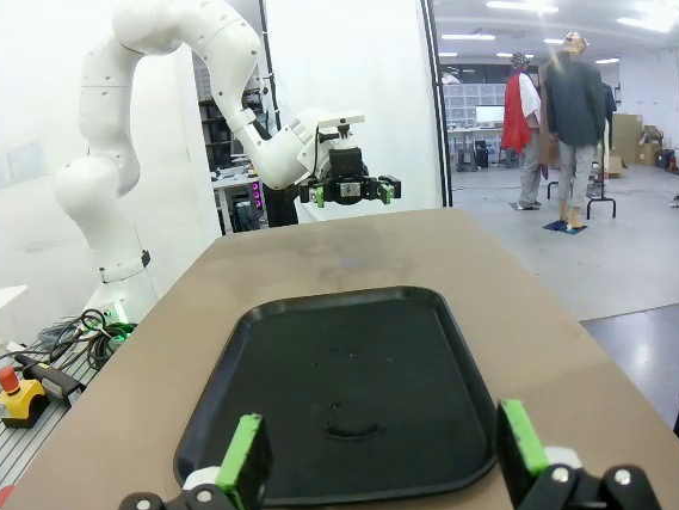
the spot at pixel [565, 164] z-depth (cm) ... 357
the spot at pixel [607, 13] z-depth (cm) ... 453
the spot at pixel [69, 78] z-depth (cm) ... 166
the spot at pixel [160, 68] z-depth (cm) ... 159
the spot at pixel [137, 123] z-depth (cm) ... 164
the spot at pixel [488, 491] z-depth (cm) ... 26
